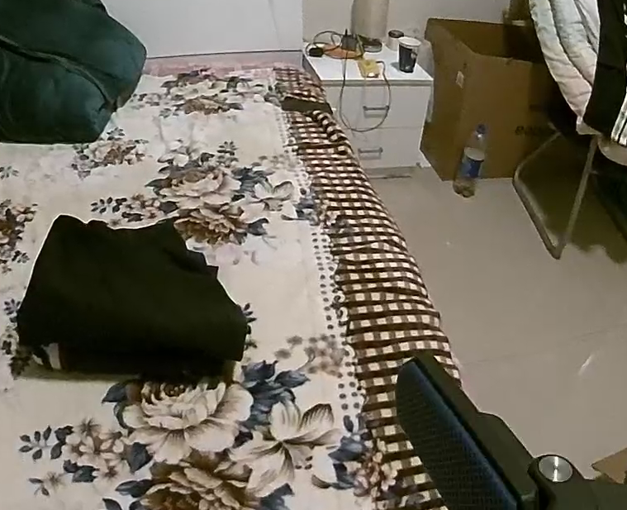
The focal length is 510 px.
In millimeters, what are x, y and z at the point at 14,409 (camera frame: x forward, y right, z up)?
(643, -431, -245)

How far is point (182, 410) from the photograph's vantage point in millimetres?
694

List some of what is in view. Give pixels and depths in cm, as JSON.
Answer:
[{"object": "white nightstand", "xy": [376, 91], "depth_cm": 172.8}, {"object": "cardboard box", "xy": [474, 97], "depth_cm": 179.1}]

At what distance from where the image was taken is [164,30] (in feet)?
5.408

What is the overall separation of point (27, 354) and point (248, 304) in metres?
0.377

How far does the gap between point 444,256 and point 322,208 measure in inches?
31.69

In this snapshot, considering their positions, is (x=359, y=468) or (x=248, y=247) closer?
(x=359, y=468)

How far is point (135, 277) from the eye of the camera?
74.6 centimetres

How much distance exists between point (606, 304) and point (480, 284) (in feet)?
1.721

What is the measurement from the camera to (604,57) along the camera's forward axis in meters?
1.379

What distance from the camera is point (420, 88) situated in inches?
69.33

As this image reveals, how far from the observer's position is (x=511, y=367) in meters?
1.418

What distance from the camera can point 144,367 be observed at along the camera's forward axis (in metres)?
0.720

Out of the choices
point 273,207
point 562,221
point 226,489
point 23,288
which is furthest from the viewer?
point 562,221

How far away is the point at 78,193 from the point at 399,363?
2.515 ft

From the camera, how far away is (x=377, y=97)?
174.3 cm

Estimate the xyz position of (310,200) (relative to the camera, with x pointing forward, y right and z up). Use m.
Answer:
(1.092, -0.006, 0.116)
